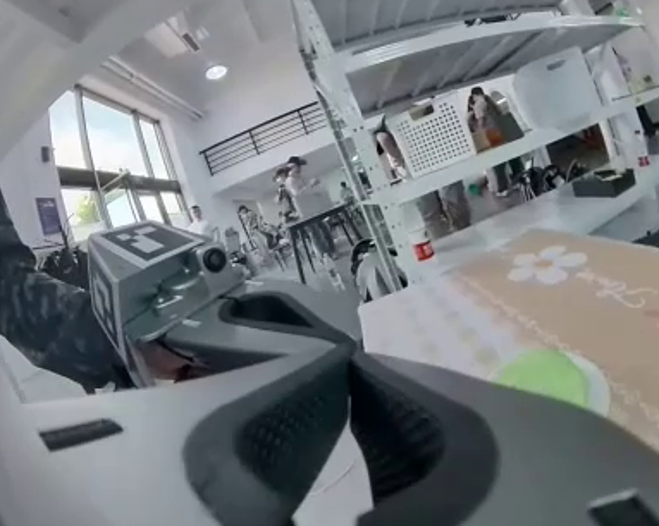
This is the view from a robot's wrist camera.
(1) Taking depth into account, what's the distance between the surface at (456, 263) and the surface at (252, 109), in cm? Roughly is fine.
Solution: roughly 684 centimetres
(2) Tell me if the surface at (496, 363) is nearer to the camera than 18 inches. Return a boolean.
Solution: true
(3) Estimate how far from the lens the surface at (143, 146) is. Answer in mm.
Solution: I'd say 4733 millimetres.
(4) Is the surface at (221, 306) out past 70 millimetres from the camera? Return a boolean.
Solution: true
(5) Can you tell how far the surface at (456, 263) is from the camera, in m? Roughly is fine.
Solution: Close to 0.90 metres.
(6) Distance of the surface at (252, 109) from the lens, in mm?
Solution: Approximately 5872 millimetres.
